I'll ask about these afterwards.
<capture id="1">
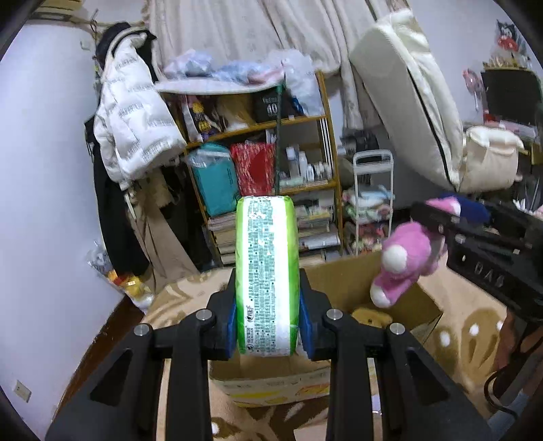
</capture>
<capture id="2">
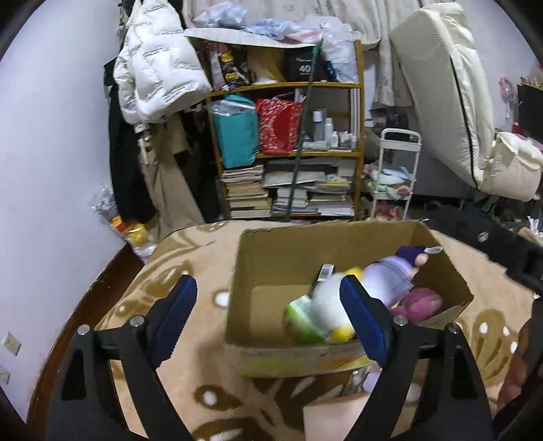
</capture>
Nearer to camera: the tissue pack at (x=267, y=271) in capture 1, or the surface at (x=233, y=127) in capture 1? the tissue pack at (x=267, y=271) in capture 1
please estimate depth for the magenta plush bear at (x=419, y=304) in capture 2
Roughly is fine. 16 cm
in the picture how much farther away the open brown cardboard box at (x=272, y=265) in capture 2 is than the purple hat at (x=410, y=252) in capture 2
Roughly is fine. 7 cm
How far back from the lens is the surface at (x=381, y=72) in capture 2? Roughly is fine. 75 cm
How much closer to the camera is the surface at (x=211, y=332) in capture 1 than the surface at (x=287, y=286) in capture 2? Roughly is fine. 23 cm
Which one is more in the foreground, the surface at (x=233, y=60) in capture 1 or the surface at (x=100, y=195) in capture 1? the surface at (x=100, y=195) in capture 1
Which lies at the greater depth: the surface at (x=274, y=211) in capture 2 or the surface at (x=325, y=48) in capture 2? the surface at (x=274, y=211) in capture 2
